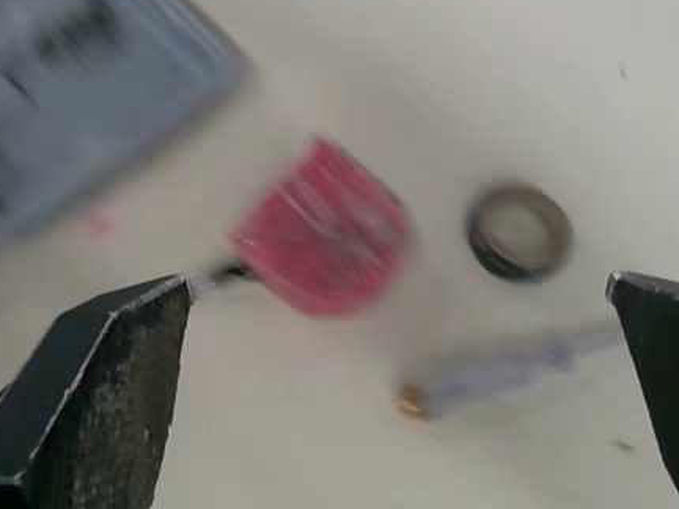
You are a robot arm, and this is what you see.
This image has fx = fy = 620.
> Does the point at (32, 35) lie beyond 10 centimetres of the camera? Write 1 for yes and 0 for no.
1
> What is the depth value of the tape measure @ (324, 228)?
23.7 centimetres
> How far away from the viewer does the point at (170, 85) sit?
25.4 centimetres
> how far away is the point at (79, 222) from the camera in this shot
22.9 centimetres
